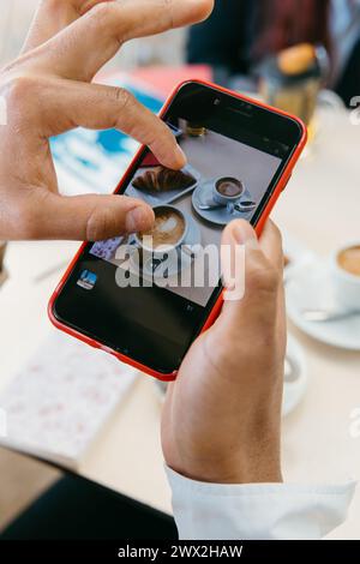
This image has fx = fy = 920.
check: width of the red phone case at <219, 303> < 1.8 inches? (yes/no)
no
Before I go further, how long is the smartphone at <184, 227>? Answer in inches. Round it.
5
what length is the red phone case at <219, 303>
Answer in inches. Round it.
5
